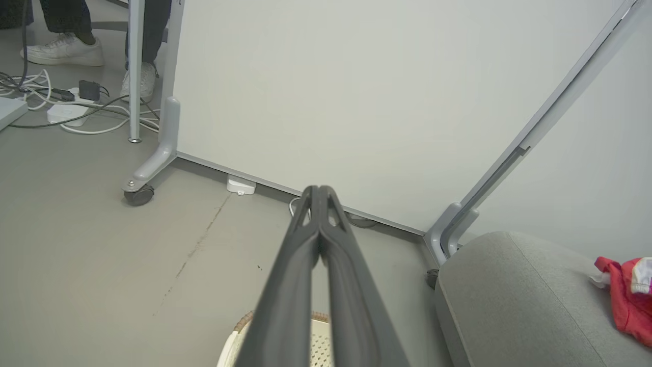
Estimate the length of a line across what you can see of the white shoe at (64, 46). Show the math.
True size: about 13.6 cm
Edges: (64, 64), (65, 34)
Size in pixels = sqrt((65 - 64)^2 + (64 - 34)^2) = 30 px
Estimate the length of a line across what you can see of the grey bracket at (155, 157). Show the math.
True size: about 24.2 cm
Edges: (140, 188), (180, 110)
Size in pixels = sqrt((180 - 140)^2 + (188 - 110)^2) = 88 px
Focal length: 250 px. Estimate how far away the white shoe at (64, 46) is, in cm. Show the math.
Distance = focal length * true size / size in pixels = 250 * 13.6 / 30 = 113.3 cm
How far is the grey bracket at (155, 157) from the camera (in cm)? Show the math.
Distance = focal length * true size / size in pixels = 250 * 24.2 / 88 = 68.8 cm
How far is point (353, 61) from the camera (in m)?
0.632
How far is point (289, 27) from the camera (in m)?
0.595
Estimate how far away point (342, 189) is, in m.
0.836
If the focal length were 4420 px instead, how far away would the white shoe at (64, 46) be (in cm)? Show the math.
Distance = focal length * true size / size in pixels = 4420 * 13.6 / 30 = 2003.7 cm
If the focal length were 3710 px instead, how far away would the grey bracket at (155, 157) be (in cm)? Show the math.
Distance = focal length * true size / size in pixels = 3710 * 24.2 / 88 = 1020.2 cm
